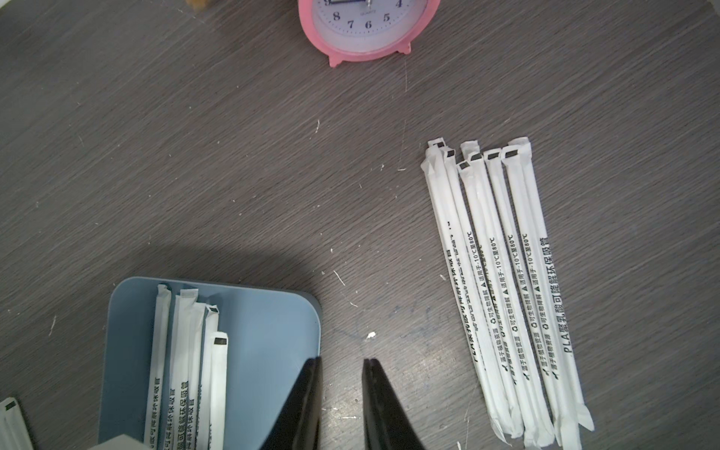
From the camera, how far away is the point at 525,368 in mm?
206

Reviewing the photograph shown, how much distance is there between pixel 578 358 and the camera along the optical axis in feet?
0.680

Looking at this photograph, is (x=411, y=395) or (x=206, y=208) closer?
(x=411, y=395)

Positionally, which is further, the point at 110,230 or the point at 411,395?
the point at 110,230

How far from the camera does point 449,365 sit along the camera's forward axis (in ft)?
0.724

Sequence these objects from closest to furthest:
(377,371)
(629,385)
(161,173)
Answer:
1. (377,371)
2. (629,385)
3. (161,173)

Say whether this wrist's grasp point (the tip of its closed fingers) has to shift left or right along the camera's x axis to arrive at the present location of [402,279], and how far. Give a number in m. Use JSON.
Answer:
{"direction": "right", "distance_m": 0.046}

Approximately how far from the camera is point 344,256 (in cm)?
23.4

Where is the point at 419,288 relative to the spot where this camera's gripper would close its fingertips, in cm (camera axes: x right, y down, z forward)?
(6.2, 0.1, 13.0)

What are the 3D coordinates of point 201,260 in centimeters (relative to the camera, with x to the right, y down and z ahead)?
(-14.9, 3.2, 25.2)

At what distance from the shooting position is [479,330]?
0.702ft

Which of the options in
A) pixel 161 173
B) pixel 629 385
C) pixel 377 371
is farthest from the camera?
pixel 161 173

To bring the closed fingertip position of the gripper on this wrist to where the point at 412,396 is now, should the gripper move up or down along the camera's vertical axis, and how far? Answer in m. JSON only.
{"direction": "down", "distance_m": 0.090}

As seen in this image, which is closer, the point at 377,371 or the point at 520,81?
the point at 377,371

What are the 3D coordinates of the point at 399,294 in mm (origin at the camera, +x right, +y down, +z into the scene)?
(45, 58, 227)

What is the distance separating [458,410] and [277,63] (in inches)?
13.44

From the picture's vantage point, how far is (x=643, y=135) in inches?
8.07

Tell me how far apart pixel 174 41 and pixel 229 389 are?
1.092ft

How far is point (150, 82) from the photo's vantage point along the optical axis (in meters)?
0.265

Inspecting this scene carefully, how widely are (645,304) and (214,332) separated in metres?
0.369

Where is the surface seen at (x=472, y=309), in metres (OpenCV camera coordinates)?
(0.105, 0.067, 0.215)

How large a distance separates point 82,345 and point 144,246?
124 mm

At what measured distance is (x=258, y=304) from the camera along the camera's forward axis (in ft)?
0.783

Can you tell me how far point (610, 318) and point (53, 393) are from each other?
1.799 feet

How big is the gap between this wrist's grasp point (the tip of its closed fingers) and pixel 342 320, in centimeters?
14.1

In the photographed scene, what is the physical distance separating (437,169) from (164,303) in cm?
27.8

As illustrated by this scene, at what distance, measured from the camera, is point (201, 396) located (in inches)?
9.42
